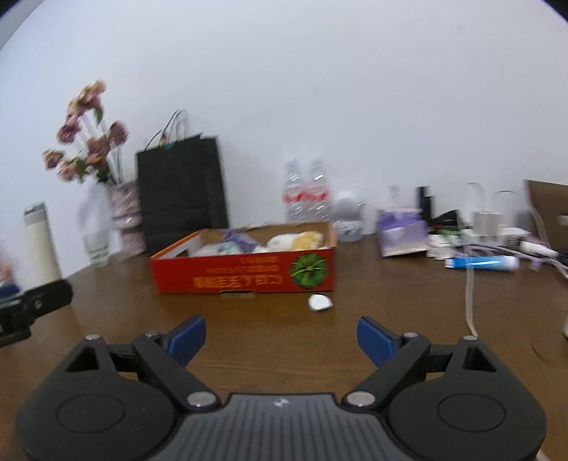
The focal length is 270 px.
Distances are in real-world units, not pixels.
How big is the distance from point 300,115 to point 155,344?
74.2 centimetres

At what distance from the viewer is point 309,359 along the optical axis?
10.26 inches

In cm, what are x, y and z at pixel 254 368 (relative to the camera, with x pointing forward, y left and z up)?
(25.2, 3.0, -14.1)

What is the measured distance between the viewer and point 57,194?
0.924m

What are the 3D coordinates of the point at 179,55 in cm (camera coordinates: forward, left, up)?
(72.0, 34.3, 59.3)

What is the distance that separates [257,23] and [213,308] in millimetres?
818

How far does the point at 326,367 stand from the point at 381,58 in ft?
2.593

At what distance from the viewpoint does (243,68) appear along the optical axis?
70.7cm

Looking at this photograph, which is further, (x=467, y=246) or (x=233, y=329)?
(x=467, y=246)

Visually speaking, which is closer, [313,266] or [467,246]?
[313,266]

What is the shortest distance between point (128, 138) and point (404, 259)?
0.932 metres

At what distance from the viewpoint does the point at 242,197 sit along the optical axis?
2.618 ft

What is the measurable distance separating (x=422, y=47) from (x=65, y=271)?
5.634 ft

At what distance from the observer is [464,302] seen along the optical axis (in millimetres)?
319

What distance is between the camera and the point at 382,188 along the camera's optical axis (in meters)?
0.727

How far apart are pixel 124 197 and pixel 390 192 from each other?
789mm

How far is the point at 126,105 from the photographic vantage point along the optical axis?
2.576 feet

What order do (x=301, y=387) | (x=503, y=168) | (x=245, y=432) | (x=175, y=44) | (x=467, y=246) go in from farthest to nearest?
(x=175, y=44) → (x=503, y=168) → (x=467, y=246) → (x=301, y=387) → (x=245, y=432)

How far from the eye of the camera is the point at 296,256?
0.406 metres

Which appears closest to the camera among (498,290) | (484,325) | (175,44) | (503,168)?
(484,325)

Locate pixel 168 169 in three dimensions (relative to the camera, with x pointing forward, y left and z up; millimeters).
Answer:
(698, 318, 175)

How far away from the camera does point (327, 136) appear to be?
28.35 inches
